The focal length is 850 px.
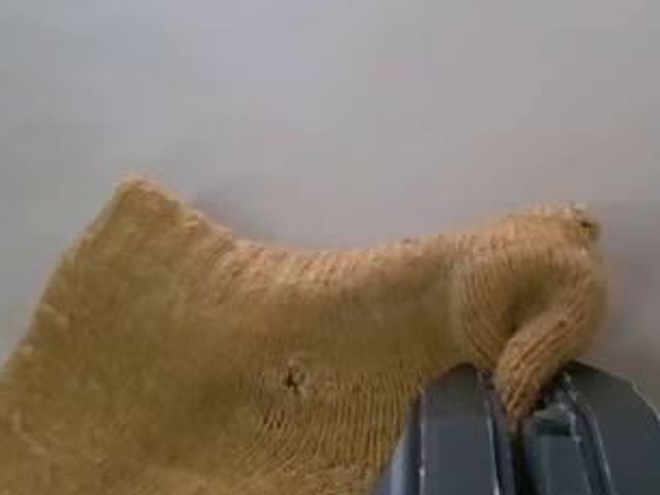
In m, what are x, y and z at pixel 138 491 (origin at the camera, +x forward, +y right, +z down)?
(0.107, -0.024, 0.030)

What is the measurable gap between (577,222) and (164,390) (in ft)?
0.186

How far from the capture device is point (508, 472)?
6.9cm

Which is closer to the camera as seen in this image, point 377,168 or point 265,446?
point 265,446

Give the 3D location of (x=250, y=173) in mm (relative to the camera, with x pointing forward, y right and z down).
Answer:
(142, -13, -12)

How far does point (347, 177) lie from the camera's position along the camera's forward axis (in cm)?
13.5

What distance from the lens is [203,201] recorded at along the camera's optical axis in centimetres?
14.2

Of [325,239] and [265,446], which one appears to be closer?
[265,446]

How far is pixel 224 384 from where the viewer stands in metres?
0.110

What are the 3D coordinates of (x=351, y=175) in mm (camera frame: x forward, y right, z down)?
(135, 4, -11)

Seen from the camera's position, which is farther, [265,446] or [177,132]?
[177,132]

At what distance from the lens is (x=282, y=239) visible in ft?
0.441

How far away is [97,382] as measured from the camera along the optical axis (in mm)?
115

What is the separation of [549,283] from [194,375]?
4.8 centimetres

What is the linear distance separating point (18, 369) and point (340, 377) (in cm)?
4.5

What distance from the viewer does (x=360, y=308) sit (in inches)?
4.18

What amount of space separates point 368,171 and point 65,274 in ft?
0.154

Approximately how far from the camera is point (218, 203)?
5.56 inches

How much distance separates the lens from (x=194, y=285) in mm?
117

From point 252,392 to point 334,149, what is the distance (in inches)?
1.84
